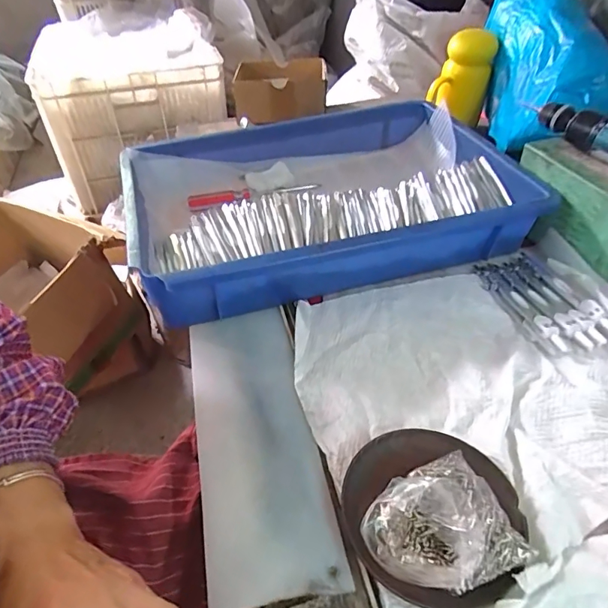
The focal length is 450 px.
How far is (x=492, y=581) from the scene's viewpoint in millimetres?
265

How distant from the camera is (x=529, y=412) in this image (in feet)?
1.127

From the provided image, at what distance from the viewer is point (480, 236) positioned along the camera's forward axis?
0.456m

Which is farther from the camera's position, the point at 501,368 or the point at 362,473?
the point at 501,368

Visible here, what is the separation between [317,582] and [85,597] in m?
0.134

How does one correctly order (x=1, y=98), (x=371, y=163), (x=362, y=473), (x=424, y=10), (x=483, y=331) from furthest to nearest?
1. (x=1, y=98)
2. (x=424, y=10)
3. (x=371, y=163)
4. (x=483, y=331)
5. (x=362, y=473)

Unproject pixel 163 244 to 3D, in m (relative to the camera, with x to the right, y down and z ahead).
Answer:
(-0.156, -0.066, 0.491)

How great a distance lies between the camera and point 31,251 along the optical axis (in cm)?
106.2

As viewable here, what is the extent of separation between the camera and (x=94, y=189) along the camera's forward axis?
113.6 cm

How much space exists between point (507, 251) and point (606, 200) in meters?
0.100

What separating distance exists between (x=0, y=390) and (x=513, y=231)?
1.587 ft

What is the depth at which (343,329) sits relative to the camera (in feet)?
1.399

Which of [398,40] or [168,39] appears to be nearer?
[398,40]

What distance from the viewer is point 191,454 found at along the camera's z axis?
1.321 feet

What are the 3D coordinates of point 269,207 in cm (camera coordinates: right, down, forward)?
(-3.8, -10.3, 47.9)

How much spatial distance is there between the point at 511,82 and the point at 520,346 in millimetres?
418

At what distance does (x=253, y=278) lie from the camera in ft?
1.293

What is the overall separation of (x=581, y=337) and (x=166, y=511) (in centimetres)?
37.8

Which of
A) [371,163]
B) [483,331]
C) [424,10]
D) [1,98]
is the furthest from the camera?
[1,98]

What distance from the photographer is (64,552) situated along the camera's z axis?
0.267 m

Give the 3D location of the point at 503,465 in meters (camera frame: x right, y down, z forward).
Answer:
(0.141, 0.115, 0.321)

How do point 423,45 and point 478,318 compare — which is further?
point 423,45

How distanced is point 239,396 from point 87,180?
984 millimetres
